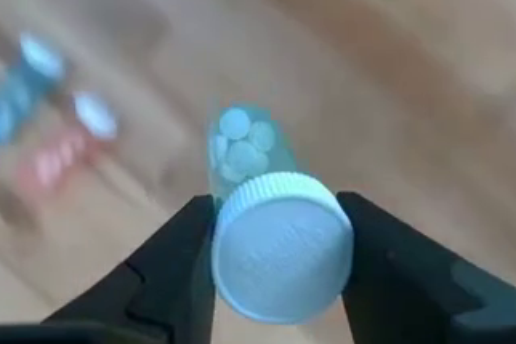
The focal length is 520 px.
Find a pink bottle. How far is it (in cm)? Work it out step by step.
Pixel: (76, 144)
Edge pixels: (19, 191), (106, 104)
Apparent span = √((106 - 19)² + (191 - 104)²) = 123 px
True span ≈ 7.8 cm
Depth = focal length × true span / apparent span = 520 × 7.8 / 123 = 33.0 cm
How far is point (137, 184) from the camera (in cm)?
31.1
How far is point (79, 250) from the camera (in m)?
0.315
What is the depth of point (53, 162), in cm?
31.8
